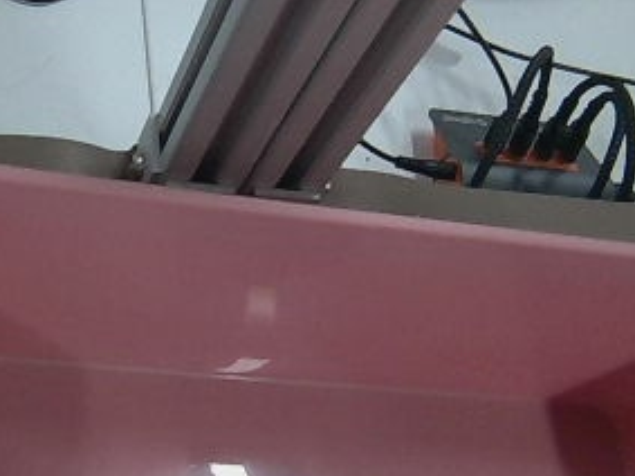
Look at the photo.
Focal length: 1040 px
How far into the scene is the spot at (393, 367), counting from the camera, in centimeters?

37.2 centimeters

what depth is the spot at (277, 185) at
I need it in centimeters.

38.0 centimeters

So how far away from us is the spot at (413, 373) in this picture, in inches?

14.9 inches

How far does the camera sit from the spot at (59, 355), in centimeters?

33.7 centimeters

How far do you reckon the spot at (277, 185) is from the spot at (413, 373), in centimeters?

8.3 centimeters

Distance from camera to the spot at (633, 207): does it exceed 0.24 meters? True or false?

True

